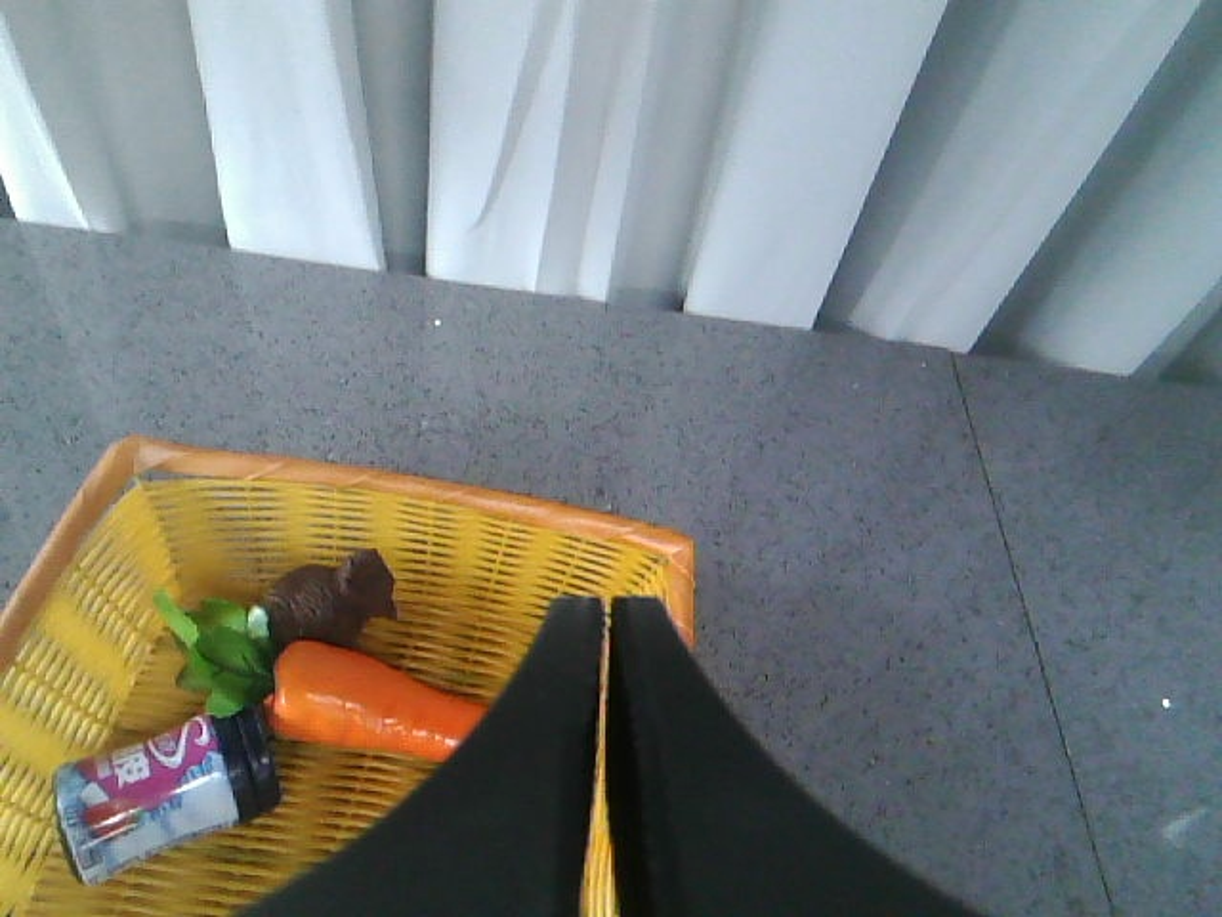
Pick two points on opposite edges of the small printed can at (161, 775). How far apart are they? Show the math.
True size: about 4.2 cm
Edges: (148, 739), (185, 840)
Size in the image = sqrt((185 - 148)^2 + (840 - 739)^2) = 108 px
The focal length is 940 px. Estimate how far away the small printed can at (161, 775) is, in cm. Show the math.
Depth = focal length * true size / size in the image = 940 * 4.2 / 108 = 36.6 cm
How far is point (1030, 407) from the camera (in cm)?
67.2
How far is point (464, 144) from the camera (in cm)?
56.5
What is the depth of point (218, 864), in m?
0.40
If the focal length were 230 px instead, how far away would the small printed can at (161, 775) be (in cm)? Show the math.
Depth = focal length * true size / size in the image = 230 * 4.2 / 108 = 8.9 cm
